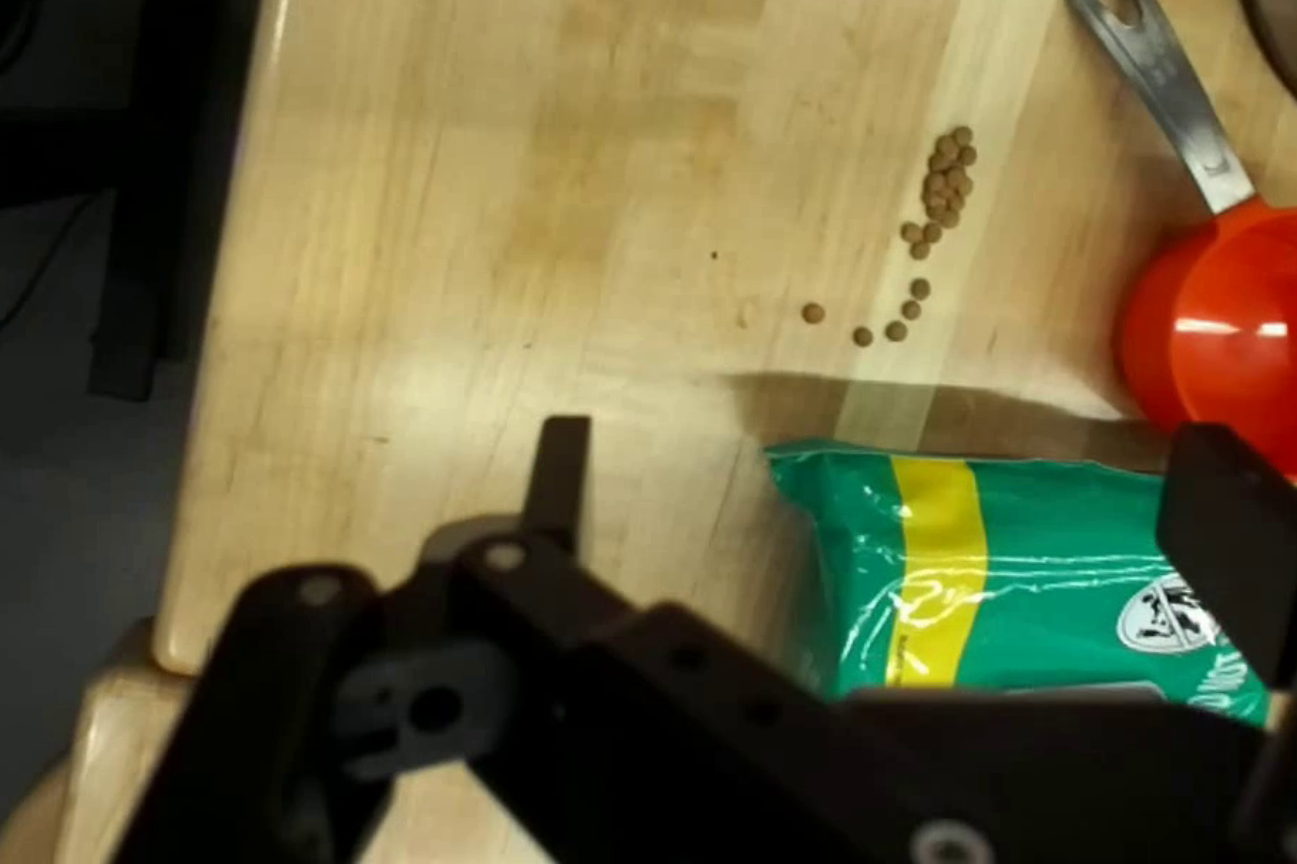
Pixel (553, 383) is 0 inches above the table.
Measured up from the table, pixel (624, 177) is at 0 inches.
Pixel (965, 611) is 2 inches above the table.
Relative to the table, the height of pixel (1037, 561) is 2 inches.
